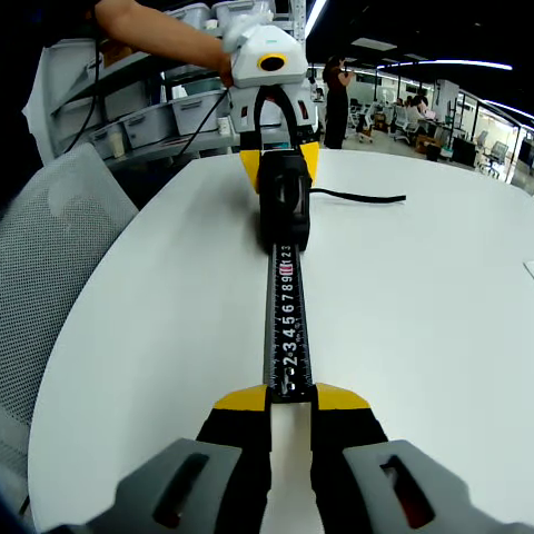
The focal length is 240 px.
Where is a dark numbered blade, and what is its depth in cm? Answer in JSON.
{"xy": [286, 333], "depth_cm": 14.8}
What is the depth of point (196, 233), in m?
0.254
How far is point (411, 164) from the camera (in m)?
0.477
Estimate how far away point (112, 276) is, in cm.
20.3
